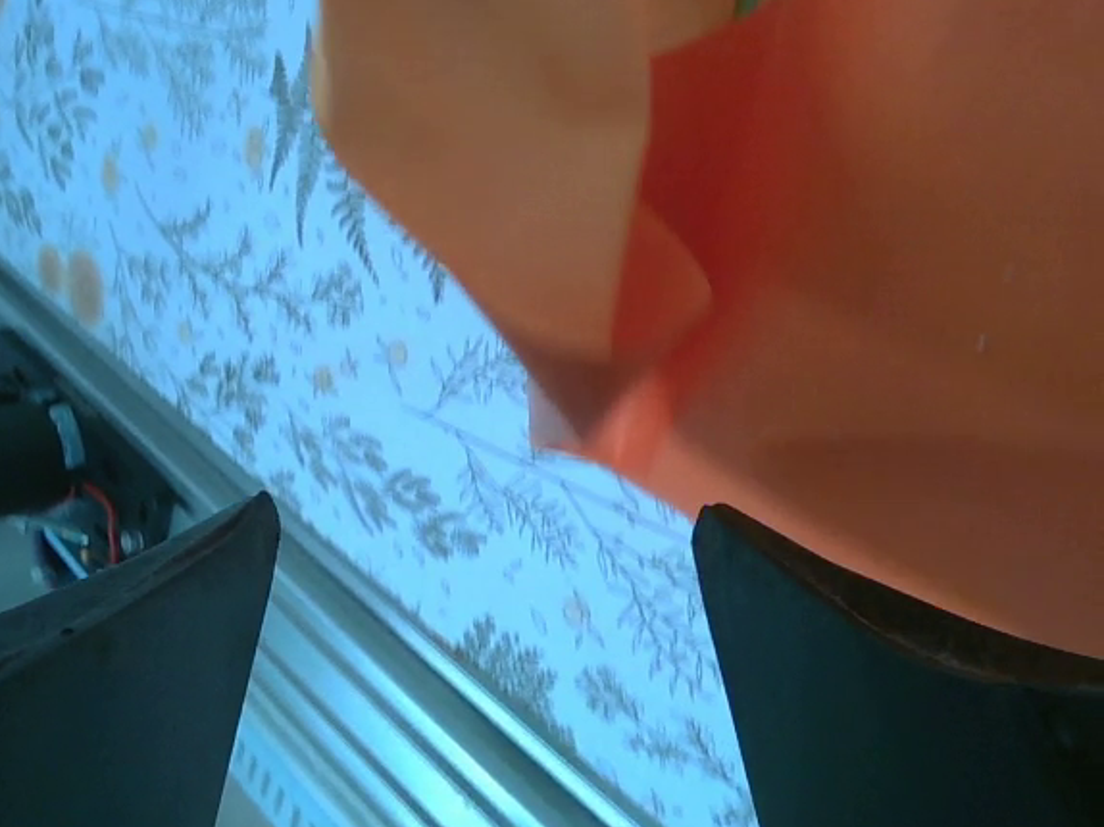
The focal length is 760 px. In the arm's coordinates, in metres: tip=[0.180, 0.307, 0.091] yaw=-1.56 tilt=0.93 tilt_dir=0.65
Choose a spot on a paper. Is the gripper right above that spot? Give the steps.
Paper: at (874, 214)
Where the gripper would land: (662, 455)
Gap right in the picture ≈ 0.050 m
Gap up in the picture ≈ 0.061 m
Picture right, in the arm's axes = (cos(yaw), sin(yaw)) = (cos(-1.56), sin(-1.56)) = (0.011, -1.000)
Picture up, in the arm's axes = (-sin(yaw), cos(yaw)) = (1.000, 0.011)
Move = gap right · picture right + gap up · picture up = 0.050 · (0.011, -1.000) + 0.061 · (1.000, 0.011) = (0.062, -0.049) m
Goal = tip + move = (0.180, 0.307) + (0.062, -0.049) = (0.242, 0.258) m
Length of the move = √(0.062² + (-0.049)²) = 0.079 m
Lined up (within 0.02 m)? 0.079 ≥ 0.02, so no
